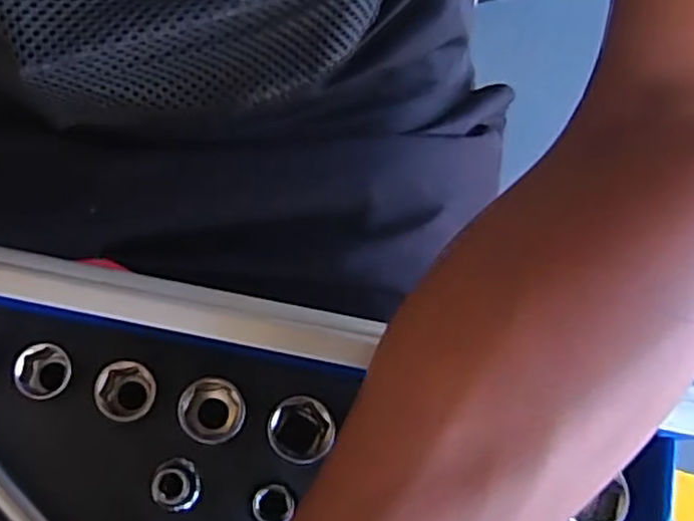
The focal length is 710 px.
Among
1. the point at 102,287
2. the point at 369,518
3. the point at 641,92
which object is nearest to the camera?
the point at 369,518

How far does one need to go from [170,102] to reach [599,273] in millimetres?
194

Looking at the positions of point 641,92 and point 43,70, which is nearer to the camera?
point 641,92

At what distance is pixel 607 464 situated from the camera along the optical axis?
0.223 meters

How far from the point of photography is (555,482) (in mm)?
214

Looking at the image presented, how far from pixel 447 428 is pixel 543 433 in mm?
27

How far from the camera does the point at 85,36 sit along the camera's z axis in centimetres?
28.2

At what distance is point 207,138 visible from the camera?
0.372m

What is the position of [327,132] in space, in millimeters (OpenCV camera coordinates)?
(-11, -65, 372)

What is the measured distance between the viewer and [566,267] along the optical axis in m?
0.212

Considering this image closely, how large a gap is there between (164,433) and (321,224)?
0.139m

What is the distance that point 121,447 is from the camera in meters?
0.282

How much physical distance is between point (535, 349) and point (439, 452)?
4.0 centimetres

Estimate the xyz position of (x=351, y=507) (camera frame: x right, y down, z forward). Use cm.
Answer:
(0.1, 7.4, 20.9)

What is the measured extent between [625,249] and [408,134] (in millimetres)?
186

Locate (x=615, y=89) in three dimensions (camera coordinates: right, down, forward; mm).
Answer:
(85, -54, 240)

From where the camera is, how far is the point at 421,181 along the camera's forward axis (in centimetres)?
38.1

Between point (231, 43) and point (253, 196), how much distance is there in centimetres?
9.3

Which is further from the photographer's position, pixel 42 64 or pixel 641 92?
pixel 42 64

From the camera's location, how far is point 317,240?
371mm

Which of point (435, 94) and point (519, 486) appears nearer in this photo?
point (519, 486)

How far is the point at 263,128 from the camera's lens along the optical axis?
374 mm

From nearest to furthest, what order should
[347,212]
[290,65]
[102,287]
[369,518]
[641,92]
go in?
[369,518] < [641,92] < [102,287] < [290,65] < [347,212]
